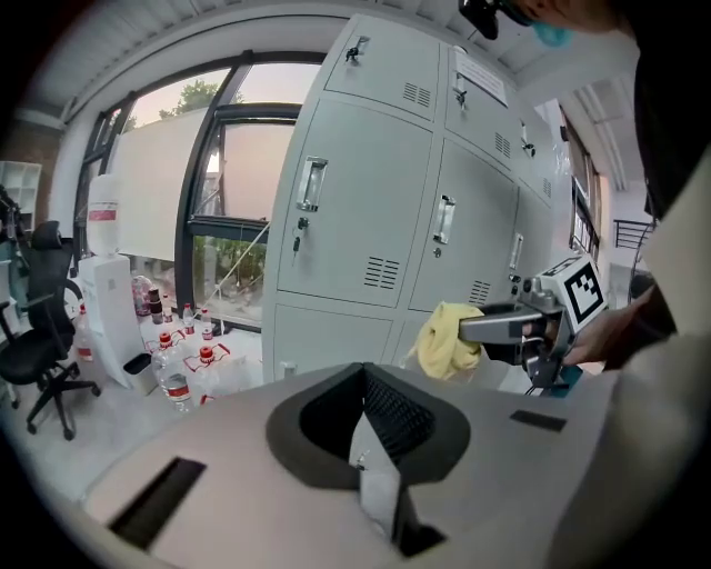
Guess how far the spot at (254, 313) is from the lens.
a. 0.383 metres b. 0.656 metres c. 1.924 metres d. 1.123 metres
d
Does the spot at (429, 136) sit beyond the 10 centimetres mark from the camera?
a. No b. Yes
b
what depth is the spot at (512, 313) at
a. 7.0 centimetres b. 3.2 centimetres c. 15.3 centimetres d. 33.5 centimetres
c
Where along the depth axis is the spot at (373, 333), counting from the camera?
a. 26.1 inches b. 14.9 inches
b
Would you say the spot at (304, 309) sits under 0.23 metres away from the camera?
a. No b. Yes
a
